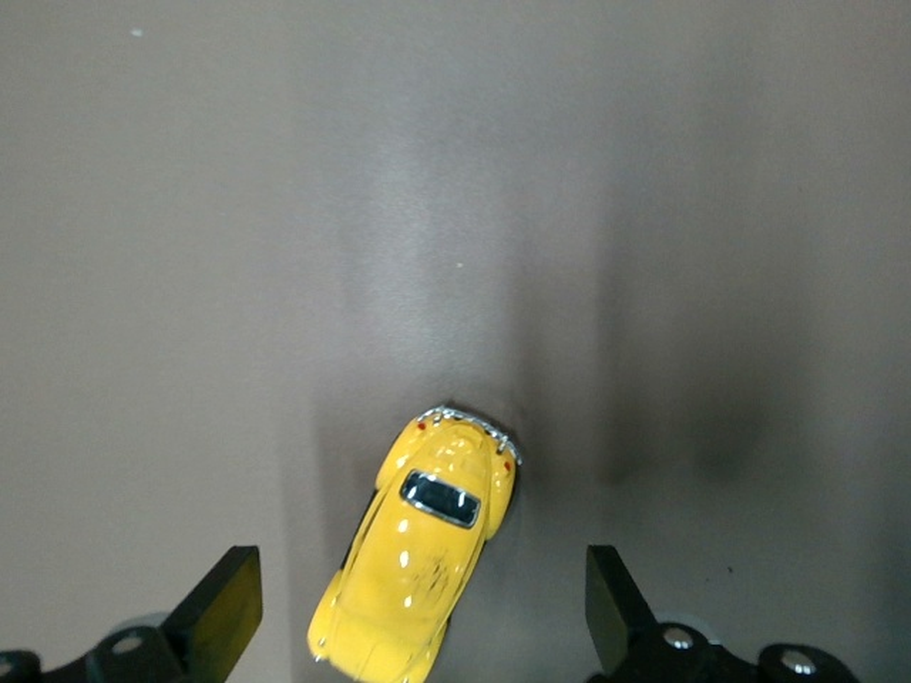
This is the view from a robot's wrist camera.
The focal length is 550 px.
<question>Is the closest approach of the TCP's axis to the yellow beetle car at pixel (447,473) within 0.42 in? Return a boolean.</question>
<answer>False</answer>
